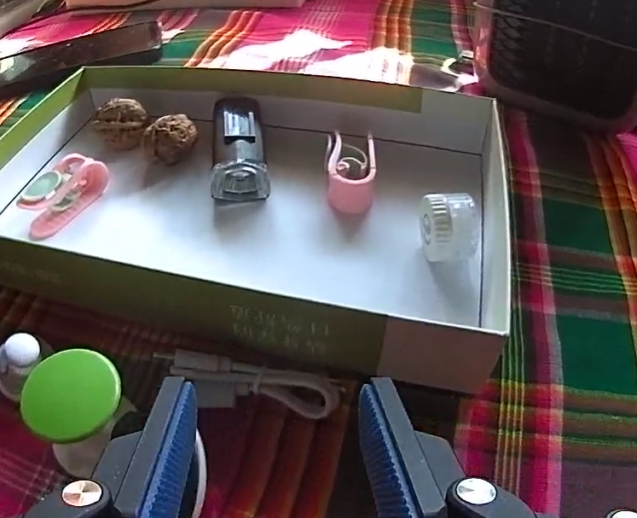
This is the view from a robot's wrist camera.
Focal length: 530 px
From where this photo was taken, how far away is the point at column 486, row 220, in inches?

approximately 8.8 inches

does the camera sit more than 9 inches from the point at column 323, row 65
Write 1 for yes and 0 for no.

1

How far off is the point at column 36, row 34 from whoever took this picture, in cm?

approximately 44.0 centimetres

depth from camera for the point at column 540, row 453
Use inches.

approximately 6.2 inches

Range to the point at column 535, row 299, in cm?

approximately 20.3 centimetres

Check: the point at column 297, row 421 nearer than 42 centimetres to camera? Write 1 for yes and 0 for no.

1

